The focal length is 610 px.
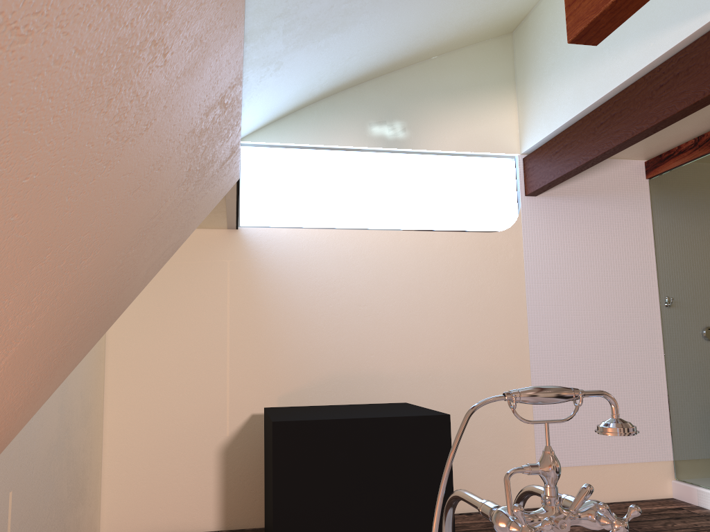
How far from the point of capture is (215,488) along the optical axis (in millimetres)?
3863

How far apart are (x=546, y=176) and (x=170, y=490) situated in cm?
320

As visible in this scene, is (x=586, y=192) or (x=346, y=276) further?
(x=586, y=192)

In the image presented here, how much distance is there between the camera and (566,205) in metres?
4.55

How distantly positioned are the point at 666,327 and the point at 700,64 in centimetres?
225

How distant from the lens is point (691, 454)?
4.29 m

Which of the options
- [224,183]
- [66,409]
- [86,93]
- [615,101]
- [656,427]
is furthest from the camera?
[656,427]

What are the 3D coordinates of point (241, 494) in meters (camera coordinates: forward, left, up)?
(3.89, 0.72, -1.29)

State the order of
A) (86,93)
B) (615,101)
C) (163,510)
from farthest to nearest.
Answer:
(163,510), (615,101), (86,93)

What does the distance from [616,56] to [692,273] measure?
1692 millimetres

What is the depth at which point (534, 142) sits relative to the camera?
14.3ft

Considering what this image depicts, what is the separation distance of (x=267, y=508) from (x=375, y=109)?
9.09 ft

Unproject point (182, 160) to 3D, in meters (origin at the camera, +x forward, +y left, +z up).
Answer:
(1.08, 0.30, 0.23)

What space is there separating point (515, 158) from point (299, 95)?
1668 millimetres

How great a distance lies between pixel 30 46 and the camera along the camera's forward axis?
504 millimetres

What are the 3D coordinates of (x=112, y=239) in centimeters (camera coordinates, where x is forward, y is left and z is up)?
(105, 41, 9)

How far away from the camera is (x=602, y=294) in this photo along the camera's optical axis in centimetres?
450

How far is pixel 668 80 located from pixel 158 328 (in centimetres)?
318

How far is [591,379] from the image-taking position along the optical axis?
4411 mm

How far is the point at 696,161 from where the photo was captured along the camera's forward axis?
4.23 metres

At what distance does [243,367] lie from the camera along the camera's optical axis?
396 centimetres

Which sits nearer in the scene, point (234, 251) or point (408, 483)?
point (408, 483)

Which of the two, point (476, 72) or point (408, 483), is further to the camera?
point (476, 72)
